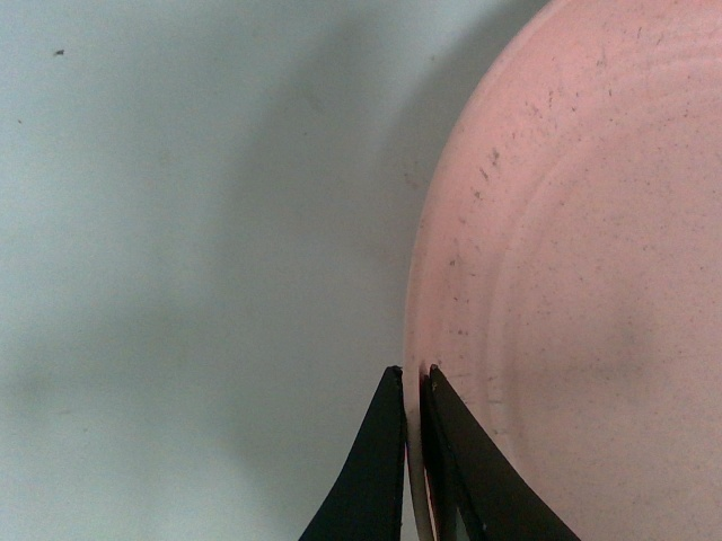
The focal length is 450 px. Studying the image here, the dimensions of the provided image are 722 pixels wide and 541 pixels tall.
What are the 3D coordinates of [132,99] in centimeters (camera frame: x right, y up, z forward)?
(-6.3, 4.9, 12.4)

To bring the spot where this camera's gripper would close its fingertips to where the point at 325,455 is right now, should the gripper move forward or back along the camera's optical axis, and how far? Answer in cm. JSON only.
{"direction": "forward", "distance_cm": 1.9}

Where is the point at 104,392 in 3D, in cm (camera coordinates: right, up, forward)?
(-6.7, -3.0, 11.7)

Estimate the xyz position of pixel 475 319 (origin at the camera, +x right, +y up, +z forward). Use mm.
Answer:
(29, -11, 116)

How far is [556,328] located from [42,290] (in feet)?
0.448

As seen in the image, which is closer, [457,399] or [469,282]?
[457,399]

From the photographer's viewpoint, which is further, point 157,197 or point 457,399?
point 157,197

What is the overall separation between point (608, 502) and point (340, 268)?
9.4 cm

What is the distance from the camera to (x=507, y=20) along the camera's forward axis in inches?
5.31

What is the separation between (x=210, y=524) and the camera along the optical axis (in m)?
0.117

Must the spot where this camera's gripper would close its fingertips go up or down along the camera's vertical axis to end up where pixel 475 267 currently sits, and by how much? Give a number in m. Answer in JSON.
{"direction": "up", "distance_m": 0.024}

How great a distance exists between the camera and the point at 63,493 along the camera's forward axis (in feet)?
0.375

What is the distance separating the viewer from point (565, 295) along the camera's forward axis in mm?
120

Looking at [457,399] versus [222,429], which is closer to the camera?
[457,399]

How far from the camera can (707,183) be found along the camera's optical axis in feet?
0.412

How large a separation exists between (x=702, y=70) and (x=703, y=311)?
0.226 feet

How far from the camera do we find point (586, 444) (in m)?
0.118

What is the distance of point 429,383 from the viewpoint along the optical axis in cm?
9.1

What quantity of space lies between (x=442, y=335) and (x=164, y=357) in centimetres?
7.3

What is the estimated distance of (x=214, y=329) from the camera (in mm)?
121

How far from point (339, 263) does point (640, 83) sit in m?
0.098

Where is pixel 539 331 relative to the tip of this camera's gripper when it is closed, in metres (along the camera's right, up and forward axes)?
(0.039, 0.007, 0.017)

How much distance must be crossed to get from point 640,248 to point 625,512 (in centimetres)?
7.0

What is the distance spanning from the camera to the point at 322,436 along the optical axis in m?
0.121

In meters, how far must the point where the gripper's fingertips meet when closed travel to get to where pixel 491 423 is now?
0.032
